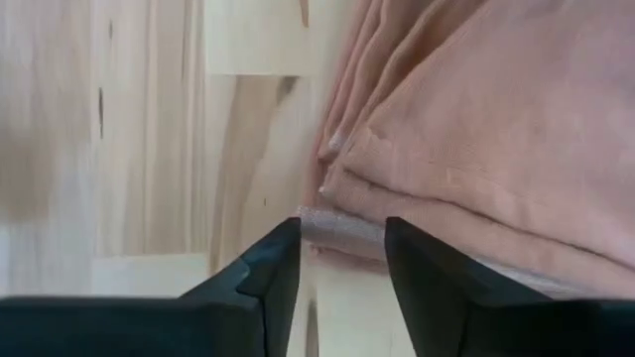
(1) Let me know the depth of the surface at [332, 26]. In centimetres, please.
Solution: approximately 13.8 centimetres
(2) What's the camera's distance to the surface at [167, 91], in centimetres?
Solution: approximately 12.9 centimetres
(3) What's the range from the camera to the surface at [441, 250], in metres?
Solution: approximately 0.079 metres
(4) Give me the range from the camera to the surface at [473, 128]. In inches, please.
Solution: approximately 5.7 inches
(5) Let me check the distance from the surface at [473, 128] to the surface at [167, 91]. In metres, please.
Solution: approximately 0.133 metres
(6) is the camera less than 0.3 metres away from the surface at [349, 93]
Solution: yes
